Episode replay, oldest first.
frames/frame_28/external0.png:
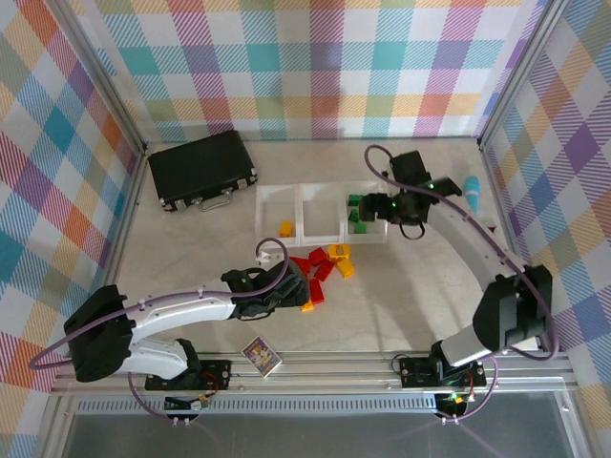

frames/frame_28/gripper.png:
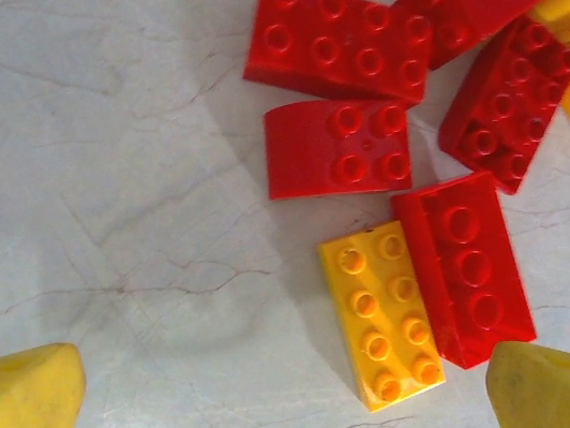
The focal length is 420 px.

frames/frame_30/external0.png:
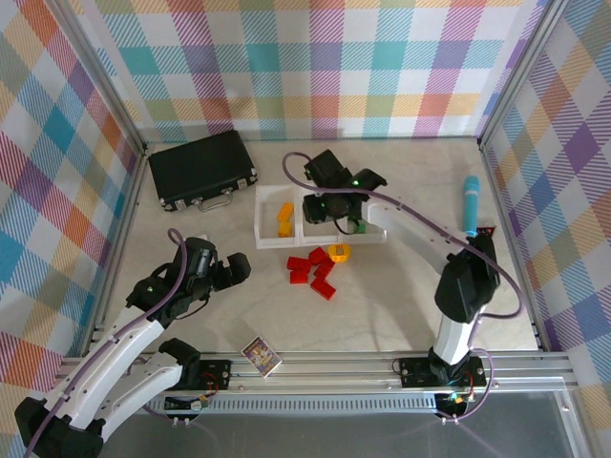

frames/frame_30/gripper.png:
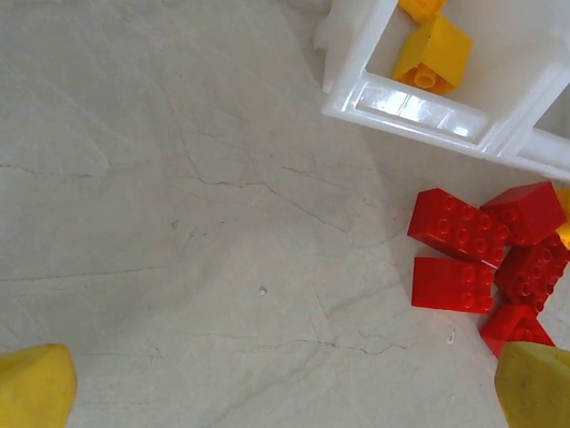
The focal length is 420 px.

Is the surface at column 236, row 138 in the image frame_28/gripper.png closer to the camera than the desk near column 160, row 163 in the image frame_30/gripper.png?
yes
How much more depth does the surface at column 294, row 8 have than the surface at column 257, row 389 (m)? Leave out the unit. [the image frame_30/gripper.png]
0.037
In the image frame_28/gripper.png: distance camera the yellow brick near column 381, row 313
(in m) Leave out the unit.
0.152
